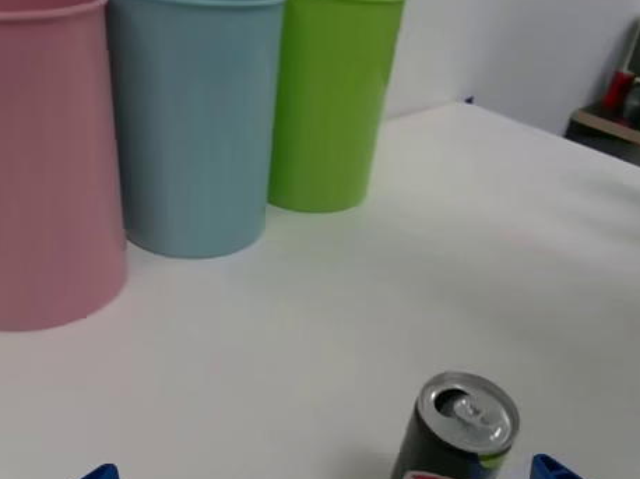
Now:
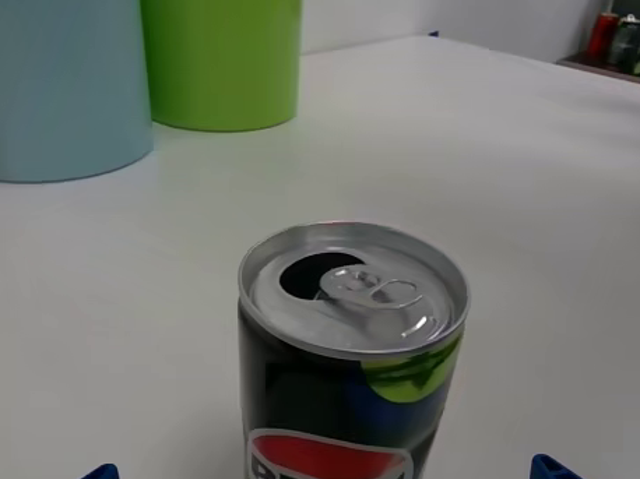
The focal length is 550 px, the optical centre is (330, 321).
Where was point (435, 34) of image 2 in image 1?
[471, 100]
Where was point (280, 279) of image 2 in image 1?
[434, 401]
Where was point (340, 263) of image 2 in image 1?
[459, 394]
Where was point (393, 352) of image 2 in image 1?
[489, 448]
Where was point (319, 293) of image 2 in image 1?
[452, 413]
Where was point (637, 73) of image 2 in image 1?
out of view
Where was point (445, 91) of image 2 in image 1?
[481, 172]
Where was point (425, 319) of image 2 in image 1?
[499, 430]
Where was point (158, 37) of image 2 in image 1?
[277, 145]
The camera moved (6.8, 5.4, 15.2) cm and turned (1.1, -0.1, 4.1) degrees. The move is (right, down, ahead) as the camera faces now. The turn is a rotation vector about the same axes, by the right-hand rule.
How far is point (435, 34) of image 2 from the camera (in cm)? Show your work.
Match in image 1: (471, 100)
Lens distortion: small
With the camera's turn undone = (471, 100) rotated by (-1.1, 0.1, -4.1) degrees = (455, 103)
Shift in y = 103 - 34 = 69 px
Pixels from centre = 103 - 321 = -218 px
Depth = (focal length · move down - pixels from centre · move ahead) / shift = (550 · 5.4 - (-218) · 15.2) / 69 = (2970 - (-3313.6)) / 69 = 6283.6 / 69 = 91.1 cm
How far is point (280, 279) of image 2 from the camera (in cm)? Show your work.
Match in image 1: (434, 401)
Lens distortion: small
With the camera's turn undone = (434, 401) rotated by (-1.1, 0.1, -4.1) degrees = (441, 404)
Shift in x = 441 - 280 = 161 px
Pixels from centre = 441 - 330 = 111 px
Depth = (focal length · move right - pixels from centre · move ahead) / shift = (550 · 6.8 - 111 · 15.2) / 161 = (3740 - 1687.2) / 161 = 2052.8 / 161 = 12.8 cm
